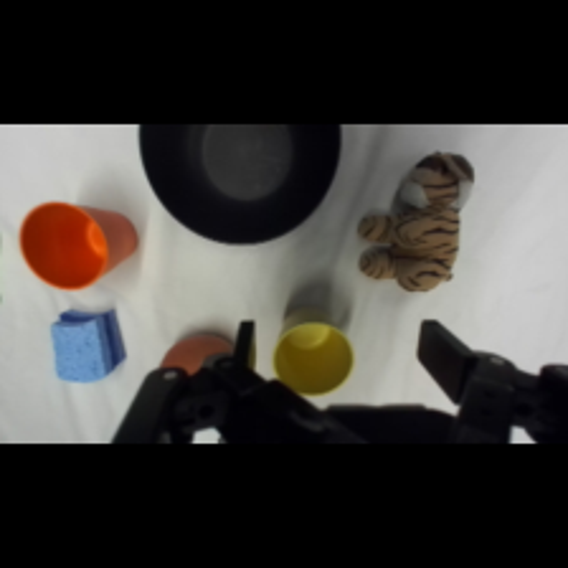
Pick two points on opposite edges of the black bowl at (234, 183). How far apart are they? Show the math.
Actual size ≈ 16.2 cm
Opposite edges: (153, 183), (330, 183)
Size in the image = 330 − 153 = 177 px
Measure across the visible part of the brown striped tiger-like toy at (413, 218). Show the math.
Actual size ≈ 11.9 cm
Opposite edges: (399, 282), (427, 159)
Size in the image = √((427 − 399)² + (282 − 159)²) = 126 px
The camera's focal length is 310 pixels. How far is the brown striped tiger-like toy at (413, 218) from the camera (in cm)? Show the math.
Distance = focal length × actual size / size in the image = 310 × 11.9 / 126 = 29.3 cm
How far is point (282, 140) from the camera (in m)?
0.319
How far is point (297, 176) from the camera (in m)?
0.320
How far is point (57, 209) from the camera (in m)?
0.279
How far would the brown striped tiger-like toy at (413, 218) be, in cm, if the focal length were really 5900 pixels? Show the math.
Distance = focal length × actual size / size in the image = 5900 × 11.9 / 126 = 557.2 cm
